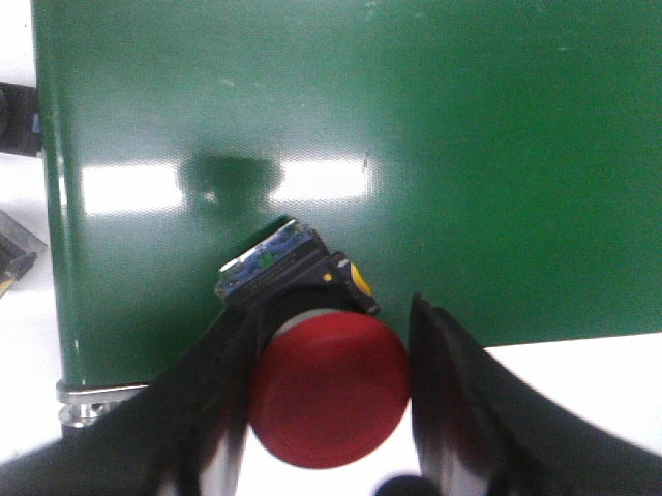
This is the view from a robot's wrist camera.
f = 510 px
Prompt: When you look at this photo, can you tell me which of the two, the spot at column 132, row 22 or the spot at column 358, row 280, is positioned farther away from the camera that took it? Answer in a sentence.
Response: Between the spot at column 132, row 22 and the spot at column 358, row 280, the object deeper in the scene is the spot at column 132, row 22.

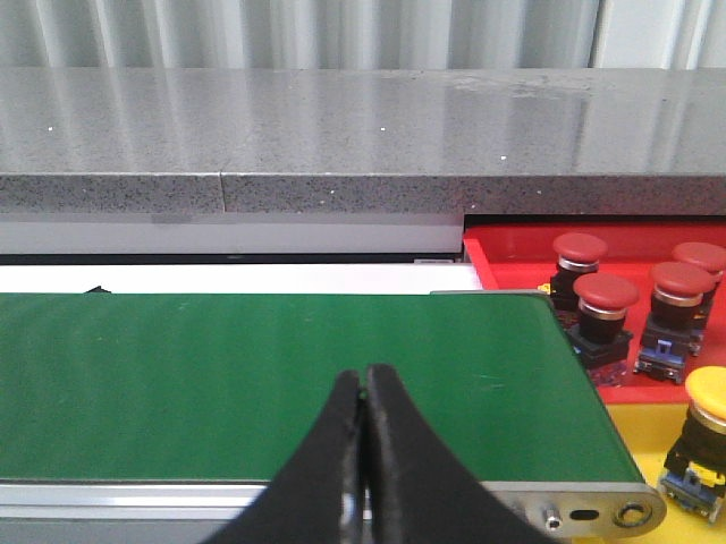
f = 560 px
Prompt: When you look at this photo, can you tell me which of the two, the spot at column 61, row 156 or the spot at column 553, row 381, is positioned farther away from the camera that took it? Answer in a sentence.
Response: Between the spot at column 61, row 156 and the spot at column 553, row 381, the object deeper in the scene is the spot at column 61, row 156.

